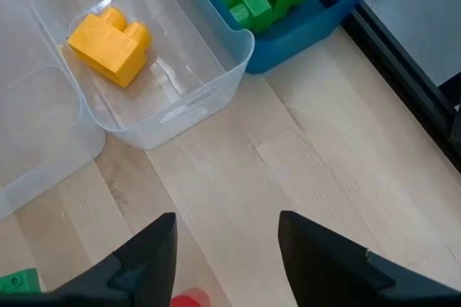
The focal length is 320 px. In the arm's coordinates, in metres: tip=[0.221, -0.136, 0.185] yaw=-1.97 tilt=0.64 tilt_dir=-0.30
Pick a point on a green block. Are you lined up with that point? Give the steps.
Green block: at (18, 283)
Where the gripper would land if lowered straight down: (224, 254)
Error right in the image ~ -0.181 m
Error up in the image ~ -0.027 m
Image right, in the arm's axes = (cos(yaw), sin(yaw)) = (cos(-1.97), sin(-1.97)) = (-0.389, -0.921)
Image up, in the arm's axes = (-sin(yaw), cos(yaw)) = (0.921, -0.389)
Move = error right * image right + error up * image up = -0.181 * (-0.389, -0.921) + (-0.027) * (0.921, -0.389) = (0.046, 0.177) m
Goal = tip + move = (0.221, -0.136) + (0.046, 0.177) = (0.267, 0.041) m
Length of the move = sqrt(0.046**2 + 0.177**2) = 0.183 m
Lined up (within 0.02 m)? 0.183 >= 0.02, so no
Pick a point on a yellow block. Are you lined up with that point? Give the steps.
Yellow block: at (108, 43)
Where the gripper would land if lowered straight down: (224, 254)
Error right in the image ~ -0.105 m
Error up in the image ~ 0.190 m
Image right, in the arm's axes = (cos(yaw), sin(yaw)) = (cos(-1.97), sin(-1.97)) = (-0.389, -0.921)
Image up, in the arm's axes = (-sin(yaw), cos(yaw)) = (0.921, -0.389)
Move = error right * image right + error up * image up = -0.105 * (-0.389, -0.921) + 0.190 * (0.921, -0.389) = (0.216, 0.023) m
Goal = tip + move = (0.221, -0.136) + (0.216, 0.023) = (0.437, -0.113) m
Length of the move = sqrt(0.216**2 + 0.023**2) = 0.217 m
Lined up (within 0.02 m)? 0.217 >= 0.02, so no
